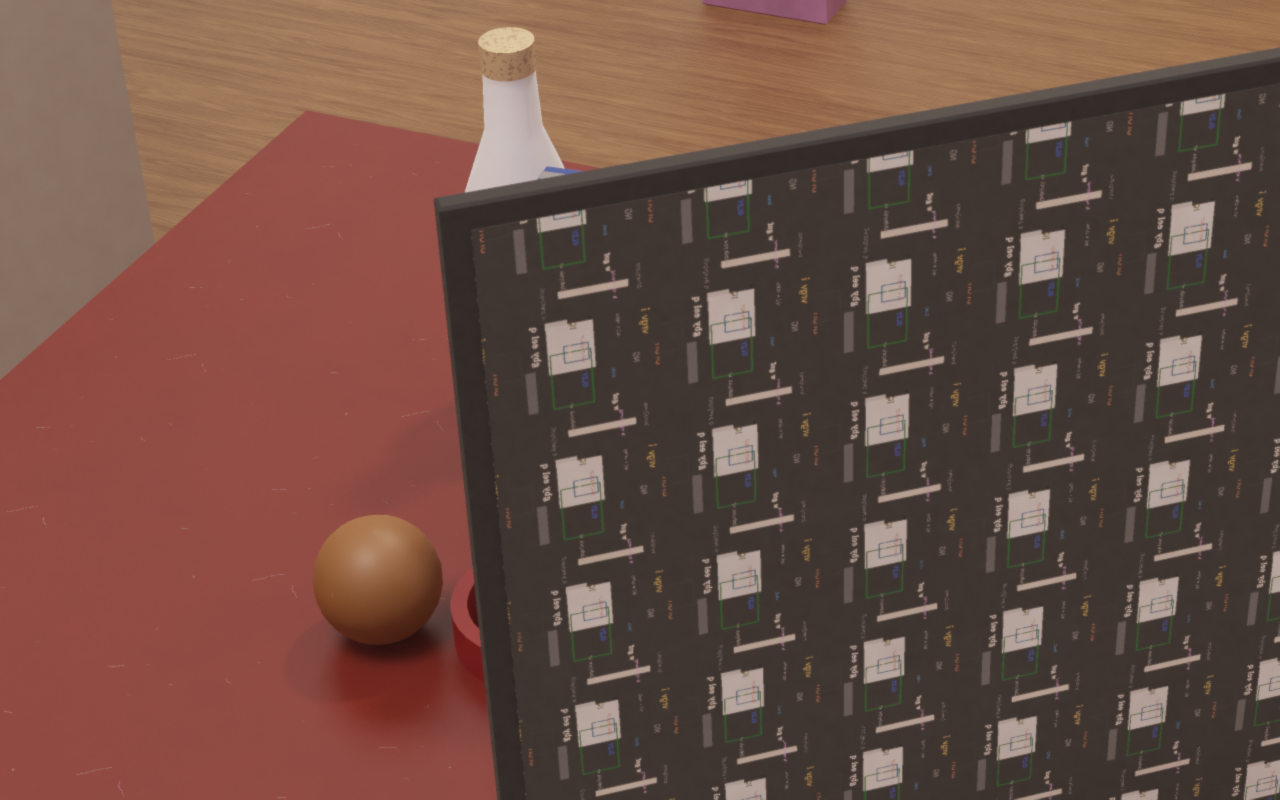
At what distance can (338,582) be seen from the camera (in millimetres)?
1300

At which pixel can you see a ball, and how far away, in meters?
(377,579), 1.296 meters

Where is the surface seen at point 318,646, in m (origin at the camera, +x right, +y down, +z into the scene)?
(-0.167, 0.128, 1.339)

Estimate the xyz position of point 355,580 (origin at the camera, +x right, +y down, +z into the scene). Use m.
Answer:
(-0.143, 0.091, 1.297)

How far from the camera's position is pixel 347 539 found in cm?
130.7

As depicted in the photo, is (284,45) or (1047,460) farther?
(284,45)

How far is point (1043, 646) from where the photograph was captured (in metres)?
0.93

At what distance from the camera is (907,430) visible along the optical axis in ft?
2.82

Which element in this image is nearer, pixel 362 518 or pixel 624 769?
pixel 624 769

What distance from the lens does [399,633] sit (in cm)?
131.3

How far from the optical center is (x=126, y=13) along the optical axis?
3942mm

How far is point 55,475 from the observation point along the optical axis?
147.3 centimetres

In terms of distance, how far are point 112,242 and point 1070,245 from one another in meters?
2.32

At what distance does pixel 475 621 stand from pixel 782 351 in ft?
1.81

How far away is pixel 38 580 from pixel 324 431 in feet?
0.63

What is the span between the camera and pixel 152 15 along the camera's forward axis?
393.3cm

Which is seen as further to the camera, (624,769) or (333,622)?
(333,622)

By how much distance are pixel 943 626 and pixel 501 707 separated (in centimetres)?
16.0
